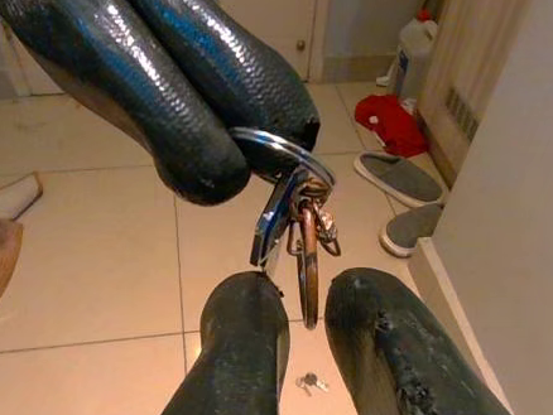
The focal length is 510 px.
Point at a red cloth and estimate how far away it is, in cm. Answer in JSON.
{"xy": [392, 122], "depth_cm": 125.7}
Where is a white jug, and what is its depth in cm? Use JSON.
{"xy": [418, 51], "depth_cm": 122.5}
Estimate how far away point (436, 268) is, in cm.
95.5
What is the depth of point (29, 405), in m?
0.875
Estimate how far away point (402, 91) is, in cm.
129.6
